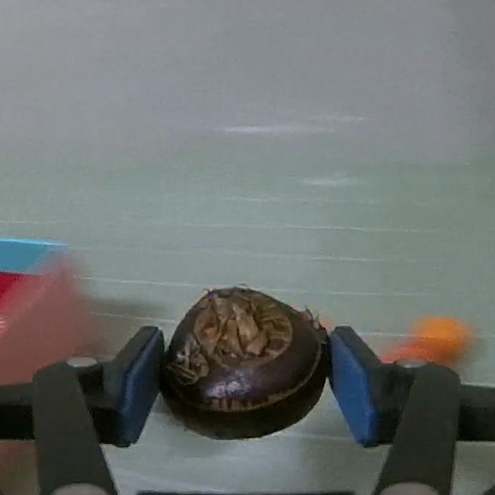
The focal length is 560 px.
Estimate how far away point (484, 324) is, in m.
0.252
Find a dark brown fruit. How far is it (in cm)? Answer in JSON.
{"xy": [245, 359], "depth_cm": 11.6}
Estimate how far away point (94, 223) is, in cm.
41.4
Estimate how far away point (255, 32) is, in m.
0.458
